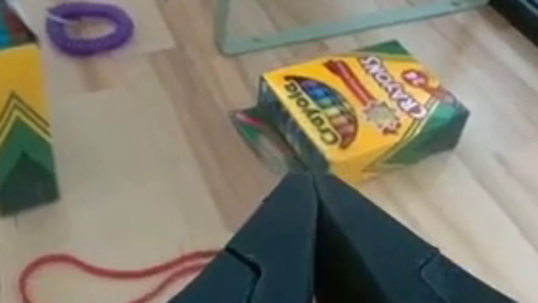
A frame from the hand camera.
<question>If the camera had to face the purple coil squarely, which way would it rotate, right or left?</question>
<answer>left</answer>
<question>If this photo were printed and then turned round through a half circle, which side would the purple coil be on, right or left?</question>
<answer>right</answer>
